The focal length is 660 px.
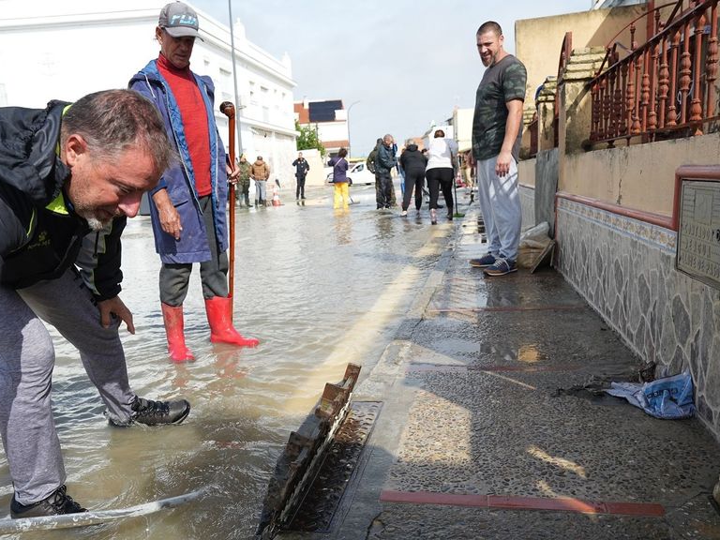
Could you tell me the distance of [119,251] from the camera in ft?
9.49

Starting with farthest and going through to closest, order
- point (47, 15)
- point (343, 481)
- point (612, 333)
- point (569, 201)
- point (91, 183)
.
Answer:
point (47, 15)
point (569, 201)
point (612, 333)
point (343, 481)
point (91, 183)

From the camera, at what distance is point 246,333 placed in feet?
15.5

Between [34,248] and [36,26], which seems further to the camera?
[36,26]

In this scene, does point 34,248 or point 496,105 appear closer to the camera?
point 34,248

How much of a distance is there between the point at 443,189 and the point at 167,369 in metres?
9.29

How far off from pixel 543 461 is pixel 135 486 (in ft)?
5.00

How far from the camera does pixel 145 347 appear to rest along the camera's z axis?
4.49m

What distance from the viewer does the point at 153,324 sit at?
5.21 metres

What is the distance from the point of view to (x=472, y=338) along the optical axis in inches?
161

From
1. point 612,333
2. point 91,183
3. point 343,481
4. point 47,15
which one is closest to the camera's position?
point 91,183

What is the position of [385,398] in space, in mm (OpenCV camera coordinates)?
(118, 602, 3111)

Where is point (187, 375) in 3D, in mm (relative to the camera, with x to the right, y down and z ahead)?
(-998, 612, 3788)

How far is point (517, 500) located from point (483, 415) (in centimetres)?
71

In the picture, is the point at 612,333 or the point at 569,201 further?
the point at 569,201

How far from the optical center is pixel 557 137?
23.5 feet

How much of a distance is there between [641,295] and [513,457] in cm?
155

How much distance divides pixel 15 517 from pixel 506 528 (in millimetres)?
1644

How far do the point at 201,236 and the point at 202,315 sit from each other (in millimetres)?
1672

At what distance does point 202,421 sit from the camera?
309 centimetres

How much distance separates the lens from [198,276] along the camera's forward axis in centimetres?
769

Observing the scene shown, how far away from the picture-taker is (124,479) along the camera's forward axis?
254 cm

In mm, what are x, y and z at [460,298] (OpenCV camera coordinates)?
(783, 224, 5249)
